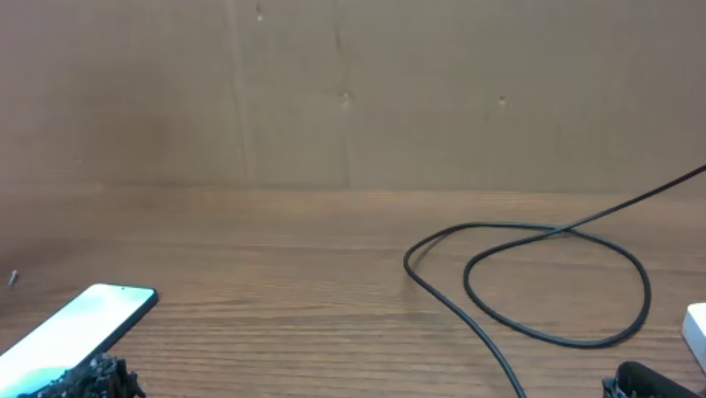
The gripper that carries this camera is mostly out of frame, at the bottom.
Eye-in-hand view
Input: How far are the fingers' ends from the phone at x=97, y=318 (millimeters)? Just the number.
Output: 400
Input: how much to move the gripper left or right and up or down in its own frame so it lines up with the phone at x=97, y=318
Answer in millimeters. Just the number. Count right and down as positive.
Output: -238, 187
